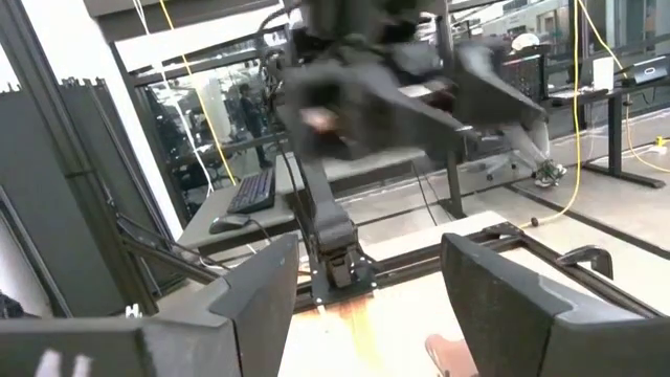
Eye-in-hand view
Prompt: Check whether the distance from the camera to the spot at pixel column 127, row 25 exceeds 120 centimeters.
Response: Yes.

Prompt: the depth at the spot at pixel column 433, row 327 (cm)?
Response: 52.3 centimeters.

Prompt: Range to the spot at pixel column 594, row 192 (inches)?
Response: 98.5 inches.

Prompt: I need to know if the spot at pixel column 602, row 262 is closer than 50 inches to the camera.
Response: Yes.

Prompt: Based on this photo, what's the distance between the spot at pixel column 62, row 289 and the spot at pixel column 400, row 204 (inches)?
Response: 102.3 inches.

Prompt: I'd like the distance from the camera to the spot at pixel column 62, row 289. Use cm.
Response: 224.8 centimeters.

